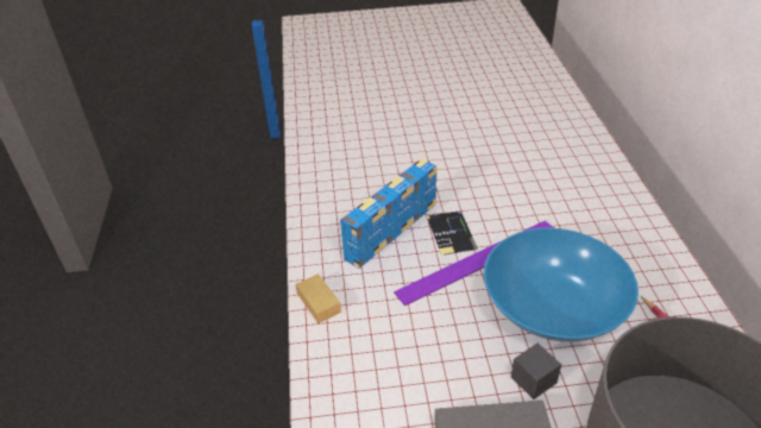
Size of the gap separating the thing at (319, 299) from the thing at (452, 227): 0.169 m
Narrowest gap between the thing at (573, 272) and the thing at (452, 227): 0.063 m
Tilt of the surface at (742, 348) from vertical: 0 degrees
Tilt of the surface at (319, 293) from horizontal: 0 degrees
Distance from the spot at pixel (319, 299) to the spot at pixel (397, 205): 0.174 m
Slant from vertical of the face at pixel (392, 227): 0 degrees
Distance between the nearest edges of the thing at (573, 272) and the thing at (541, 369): 0.008 m
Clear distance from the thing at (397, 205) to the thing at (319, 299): 0.053 m
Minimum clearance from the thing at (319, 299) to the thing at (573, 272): 0.183 m
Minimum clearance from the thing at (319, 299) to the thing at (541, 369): 0.227 m
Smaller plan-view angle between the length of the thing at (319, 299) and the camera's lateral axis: 58 degrees
